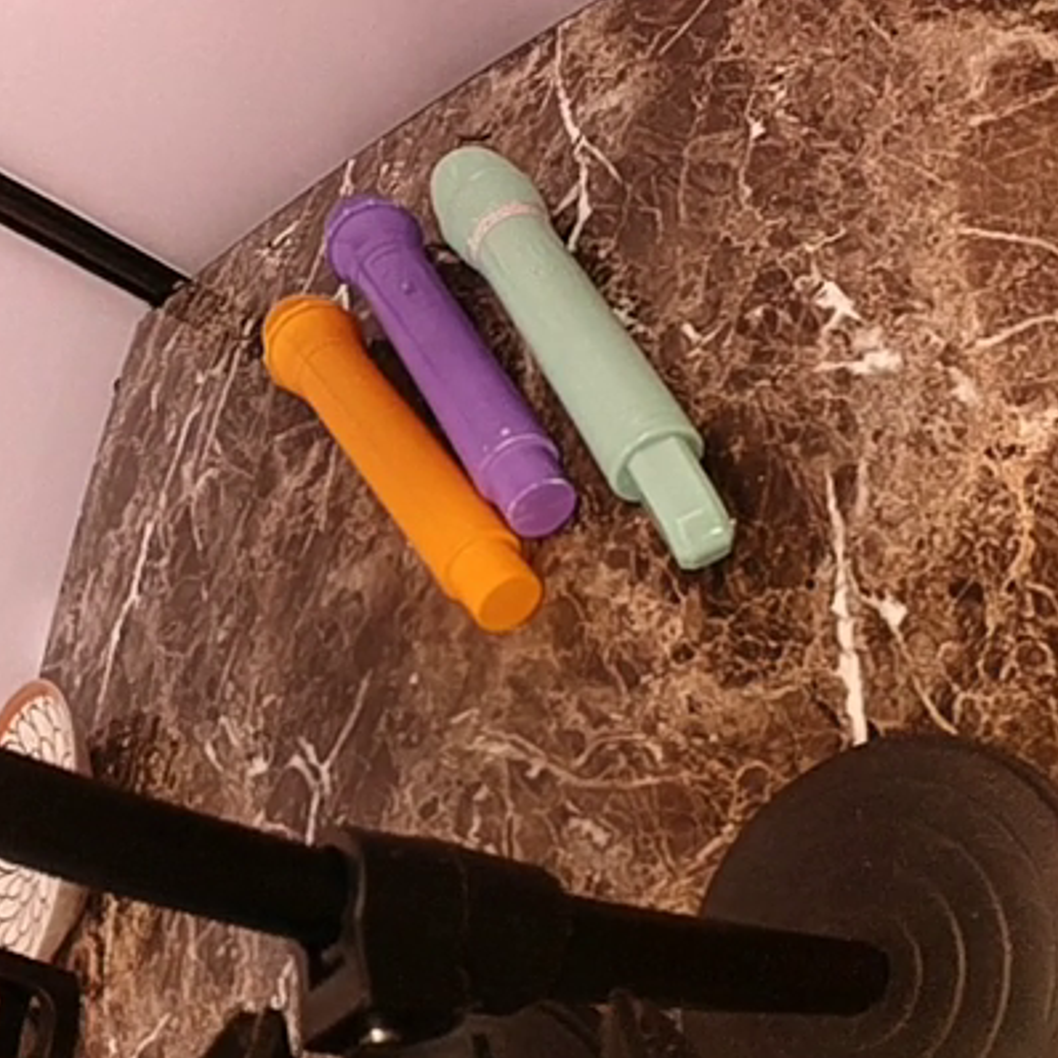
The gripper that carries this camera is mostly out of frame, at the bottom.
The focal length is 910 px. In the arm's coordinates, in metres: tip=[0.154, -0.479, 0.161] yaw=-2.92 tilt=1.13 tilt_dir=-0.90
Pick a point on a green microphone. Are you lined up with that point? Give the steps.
Green microphone: at (490, 213)
Where the gripper would land, going straight down: (445, 1048)
Error right in the image: about -0.062 m (measured parallel to the ground, though from here the point appears right of the landing spot)
Error up in the image: about 0.294 m
Image right, in the arm's axes = (cos(yaw), sin(yaw)) = (cos(-2.92), sin(-2.92)) = (-0.976, -0.220)
Image up, in the arm's axes = (-sin(yaw), cos(yaw)) = (0.220, -0.976)
Move = error right * image right + error up * image up = -0.062 * (-0.976, -0.220) + 0.294 * (0.220, -0.976) = (0.125, -0.273) m
Goal = tip + move = (0.154, -0.479) + (0.125, -0.273) = (0.279, -0.752) m
Length of the move = sqrt(0.125^2 + (-0.273)^2) = 0.300 m
Lined up (within 0.02 m)? 0.300 >= 0.02, so no
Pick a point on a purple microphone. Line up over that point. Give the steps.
Purple microphone: at (373, 240)
Where the gripper would land, going straight down: (445, 1048)
Error right in the image: about -0.131 m
Error up in the image: about 0.337 m
Image right, in the arm's axes = (cos(yaw), sin(yaw)) = (cos(-2.92), sin(-2.92)) = (-0.976, -0.220)
Image up, in the arm's axes = (-sin(yaw), cos(yaw)) = (0.220, -0.976)
Move = error right * image right + error up * image up = -0.131 * (-0.976, -0.220) + 0.337 * (0.220, -0.976) = (0.202, -0.300) m
Goal = tip + move = (0.154, -0.479) + (0.202, -0.300) = (0.356, -0.779) m
Length of the move = sqrt(0.202^2 + (-0.300)^2) = 0.362 m
Already lined up (within 0.02 m)? 0.362 >= 0.02, so no
